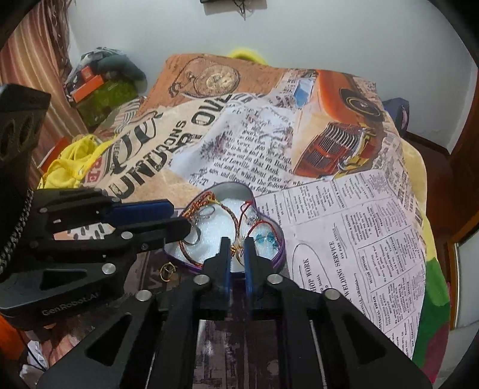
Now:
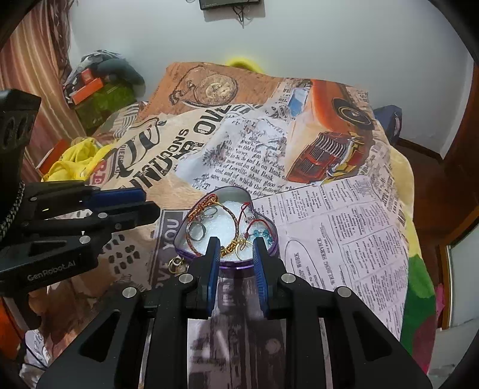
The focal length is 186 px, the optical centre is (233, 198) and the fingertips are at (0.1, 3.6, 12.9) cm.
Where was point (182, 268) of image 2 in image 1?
[175, 276]
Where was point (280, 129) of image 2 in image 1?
[286, 118]
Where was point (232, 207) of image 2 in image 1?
[232, 206]
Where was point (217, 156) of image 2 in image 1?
[216, 149]
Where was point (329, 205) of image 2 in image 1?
[343, 203]
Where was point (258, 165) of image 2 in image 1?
[262, 157]
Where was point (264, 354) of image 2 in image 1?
[265, 375]
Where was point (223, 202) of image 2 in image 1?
[222, 200]
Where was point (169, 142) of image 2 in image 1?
[166, 135]
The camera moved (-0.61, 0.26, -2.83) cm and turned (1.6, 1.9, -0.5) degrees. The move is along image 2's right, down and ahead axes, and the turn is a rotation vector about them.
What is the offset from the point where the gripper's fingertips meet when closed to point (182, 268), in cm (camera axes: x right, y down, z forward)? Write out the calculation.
Match in image 1: (175, 276)
Lens distortion: too large to triangulate
Depth by eye ≈ 18.3 cm
Right of the camera ≈ -5.4 cm
Down from the camera ≈ 7.6 cm
From the fingertips = (right, down, depth) - fingertips = (-5.4, 7.6, 18.3) - (0.1, 3.6, 12.9) = (-5.5, 4.0, 5.4) cm
Would closing now pinch that exact spot? no
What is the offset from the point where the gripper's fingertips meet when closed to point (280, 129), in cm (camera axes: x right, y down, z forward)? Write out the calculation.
Match in image 1: (286, 118)
Lens distortion: small
Corrected for the turn = (286, 118) rotated by (-1.6, -1.9, 0.5) degrees = (279, 125)
Disparity in y = 125 - 129 = -4 px, too small to triangulate
Depth by eye ≈ 29.0 cm
Right of the camera ≈ 7.9 cm
Down from the camera ≈ -11.5 cm
From the fingertips = (right, down, depth) - fingertips = (7.9, -11.5, 29.0) - (0.1, 3.6, 12.9) = (7.8, -15.1, 16.1) cm
Would closing now pinch that exact spot? no
